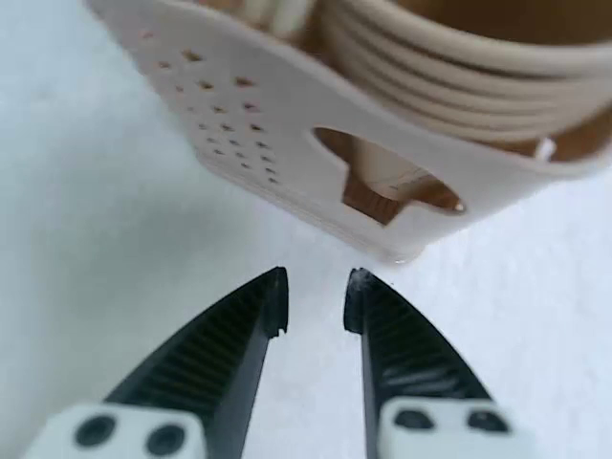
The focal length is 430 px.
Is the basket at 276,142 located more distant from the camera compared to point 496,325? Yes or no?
no
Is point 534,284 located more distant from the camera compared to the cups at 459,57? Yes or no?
yes
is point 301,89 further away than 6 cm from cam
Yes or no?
yes
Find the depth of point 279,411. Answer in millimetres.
221 mm
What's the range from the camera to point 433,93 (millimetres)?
77 mm
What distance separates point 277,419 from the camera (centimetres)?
22 cm
